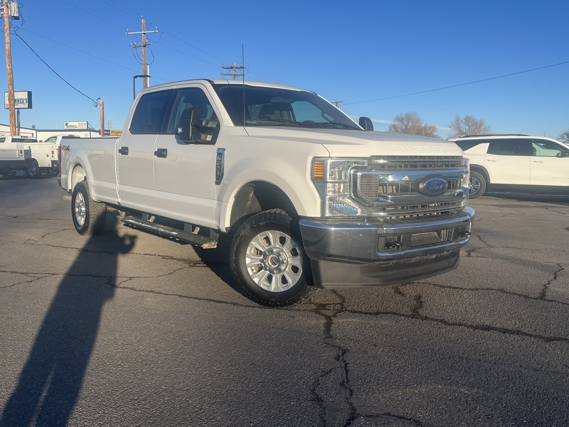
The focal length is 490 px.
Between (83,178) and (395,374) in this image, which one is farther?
(83,178)

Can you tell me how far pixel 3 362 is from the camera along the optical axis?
3430 millimetres

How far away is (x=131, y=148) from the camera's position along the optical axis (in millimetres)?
6469

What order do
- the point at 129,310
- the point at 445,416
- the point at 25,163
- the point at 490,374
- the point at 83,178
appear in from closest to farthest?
the point at 445,416 < the point at 490,374 < the point at 129,310 < the point at 83,178 < the point at 25,163

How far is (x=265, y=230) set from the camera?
4477 millimetres

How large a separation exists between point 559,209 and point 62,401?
1217 centimetres

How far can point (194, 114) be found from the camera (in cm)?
509

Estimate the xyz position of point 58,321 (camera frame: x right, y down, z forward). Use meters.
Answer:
(-1.92, 0.92, 4.20)

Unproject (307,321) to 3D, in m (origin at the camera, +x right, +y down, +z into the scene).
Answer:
(0.20, 0.92, 4.25)

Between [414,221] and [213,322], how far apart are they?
1.91 m

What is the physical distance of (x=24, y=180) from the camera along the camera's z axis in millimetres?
21797

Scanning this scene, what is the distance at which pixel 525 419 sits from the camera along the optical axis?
2.73m

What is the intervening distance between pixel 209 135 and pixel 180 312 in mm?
1861

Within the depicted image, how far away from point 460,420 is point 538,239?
6165 millimetres

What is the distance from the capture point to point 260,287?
178 inches

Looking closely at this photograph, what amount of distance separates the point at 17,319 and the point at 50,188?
48.6ft

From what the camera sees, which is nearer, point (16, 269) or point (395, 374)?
point (395, 374)

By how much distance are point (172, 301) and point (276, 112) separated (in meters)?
2.40

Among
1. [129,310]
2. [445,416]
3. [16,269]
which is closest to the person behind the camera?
[445,416]

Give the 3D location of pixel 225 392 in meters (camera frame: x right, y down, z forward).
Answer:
(-0.36, 1.10, 3.04)

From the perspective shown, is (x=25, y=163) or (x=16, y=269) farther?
(x=25, y=163)

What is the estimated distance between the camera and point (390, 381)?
3.17 metres

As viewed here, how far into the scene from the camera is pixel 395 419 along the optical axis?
2.74 metres
